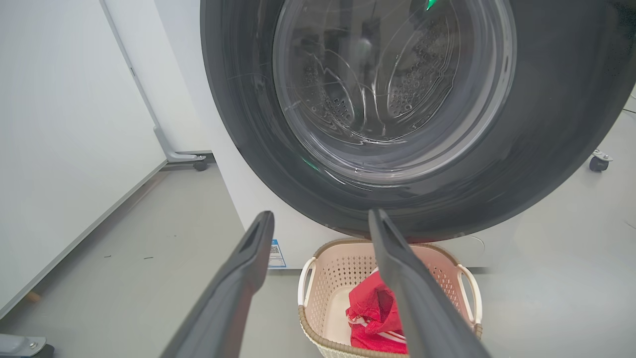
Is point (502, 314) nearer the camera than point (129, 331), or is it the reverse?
point (129, 331)

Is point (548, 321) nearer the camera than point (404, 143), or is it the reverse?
point (404, 143)

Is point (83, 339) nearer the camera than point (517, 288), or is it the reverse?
point (83, 339)

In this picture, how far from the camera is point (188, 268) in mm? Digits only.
589

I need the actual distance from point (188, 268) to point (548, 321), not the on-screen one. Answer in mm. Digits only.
856

